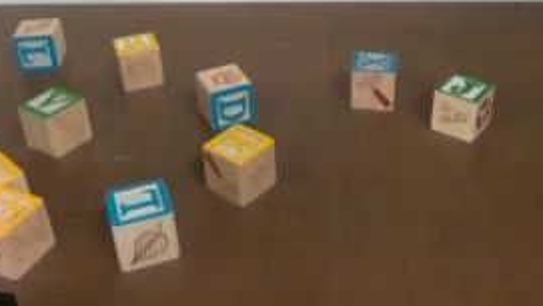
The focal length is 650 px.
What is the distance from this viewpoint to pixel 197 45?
0.548m

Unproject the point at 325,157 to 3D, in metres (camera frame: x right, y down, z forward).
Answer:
(0.035, 0.002, 0.414)

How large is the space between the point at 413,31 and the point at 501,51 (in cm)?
7.8

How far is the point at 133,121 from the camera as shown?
17.92 inches

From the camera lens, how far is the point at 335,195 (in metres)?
0.385

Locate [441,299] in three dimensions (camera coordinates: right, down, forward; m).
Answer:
(0.083, 0.070, 0.319)

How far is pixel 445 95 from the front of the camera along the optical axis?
16.31 inches

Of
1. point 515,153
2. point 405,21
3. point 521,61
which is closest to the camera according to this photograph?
point 515,153

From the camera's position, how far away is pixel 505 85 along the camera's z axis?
0.477 meters

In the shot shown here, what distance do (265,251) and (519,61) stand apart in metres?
0.284

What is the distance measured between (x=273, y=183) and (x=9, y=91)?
23.0cm

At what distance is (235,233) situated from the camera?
36.2 cm

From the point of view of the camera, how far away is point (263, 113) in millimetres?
458

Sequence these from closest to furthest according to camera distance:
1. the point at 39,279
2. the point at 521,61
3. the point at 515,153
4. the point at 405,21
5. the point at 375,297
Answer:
the point at 375,297, the point at 39,279, the point at 515,153, the point at 521,61, the point at 405,21

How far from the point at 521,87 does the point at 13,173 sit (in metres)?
0.349

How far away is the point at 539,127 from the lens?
431 mm

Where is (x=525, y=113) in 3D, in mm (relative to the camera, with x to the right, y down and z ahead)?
(179, -28, 445)

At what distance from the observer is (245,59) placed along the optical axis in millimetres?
524

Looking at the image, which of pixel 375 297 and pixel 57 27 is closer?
pixel 375 297

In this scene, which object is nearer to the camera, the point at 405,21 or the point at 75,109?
the point at 75,109

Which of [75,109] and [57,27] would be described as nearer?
[75,109]

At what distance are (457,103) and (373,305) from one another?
6.15 inches

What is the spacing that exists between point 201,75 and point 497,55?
246mm
